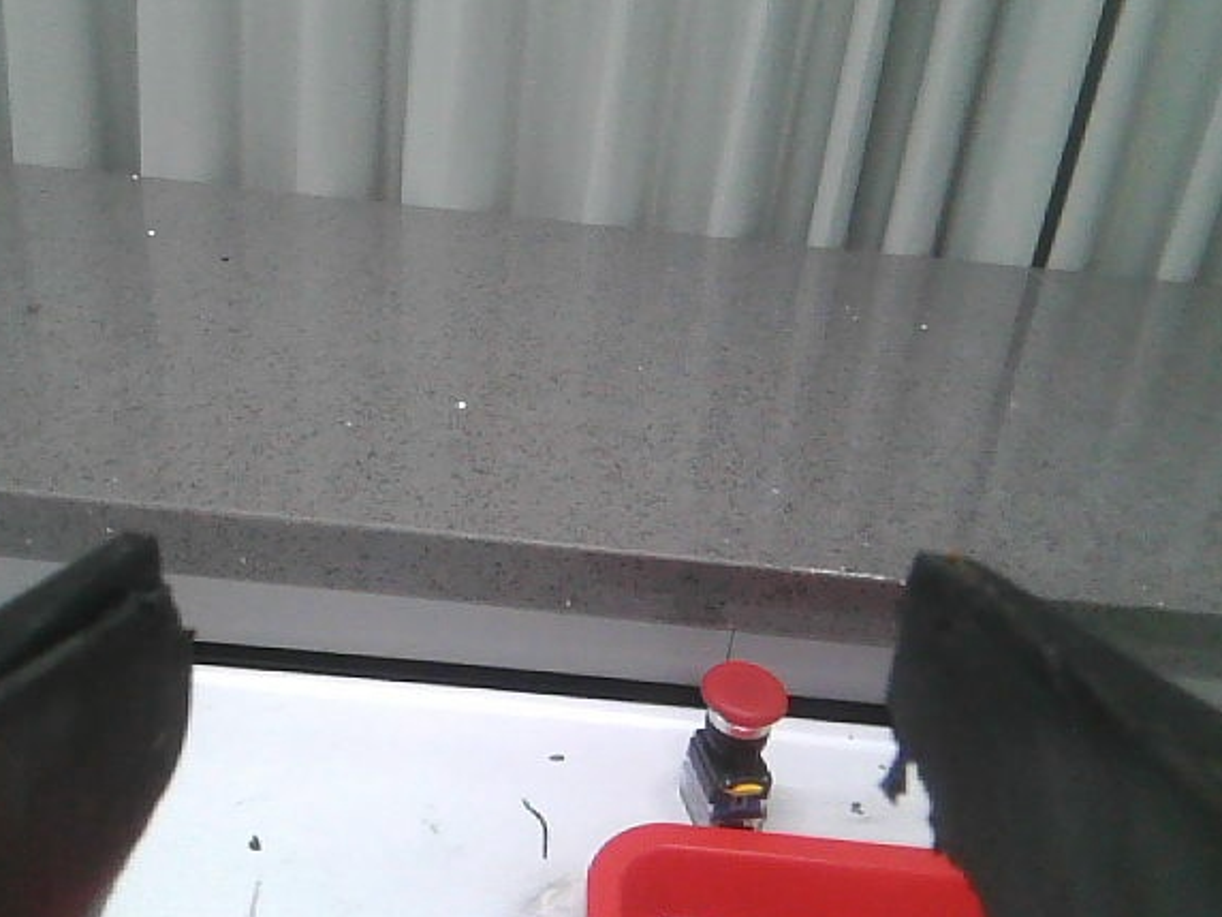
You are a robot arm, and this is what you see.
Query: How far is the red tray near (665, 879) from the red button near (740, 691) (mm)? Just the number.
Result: 84
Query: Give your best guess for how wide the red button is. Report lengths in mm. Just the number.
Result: 36
